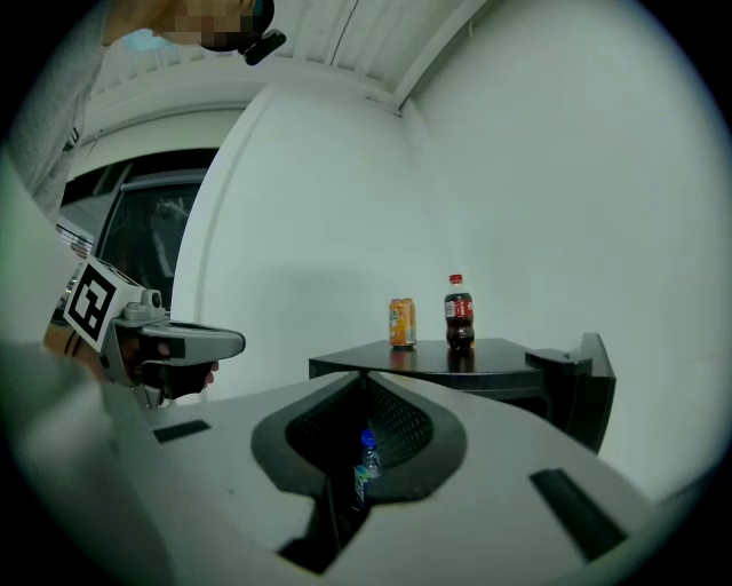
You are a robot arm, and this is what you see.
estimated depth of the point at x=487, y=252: 0.584 meters
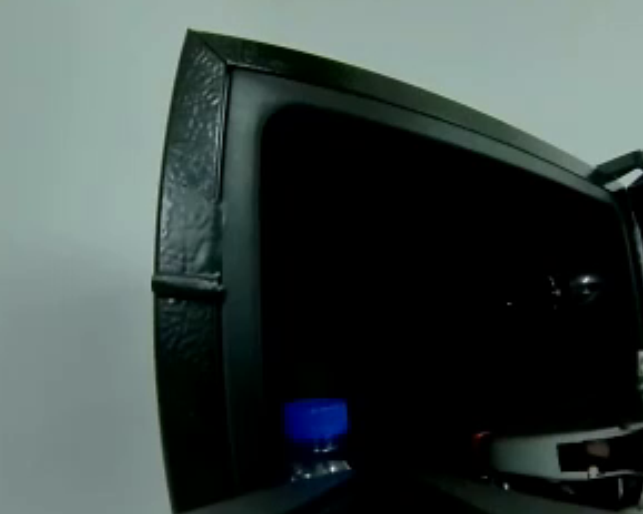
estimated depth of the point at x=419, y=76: 0.793 meters
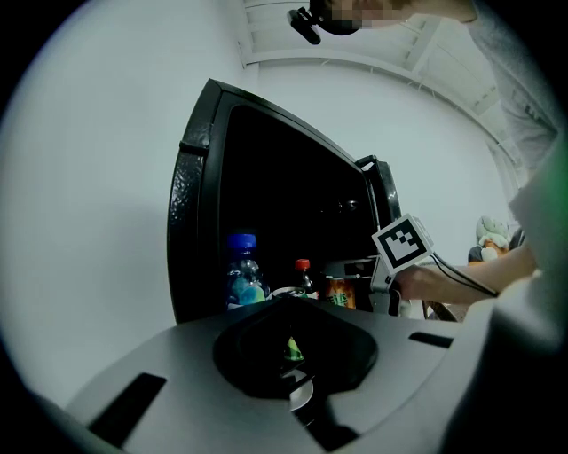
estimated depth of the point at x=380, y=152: 0.743 meters
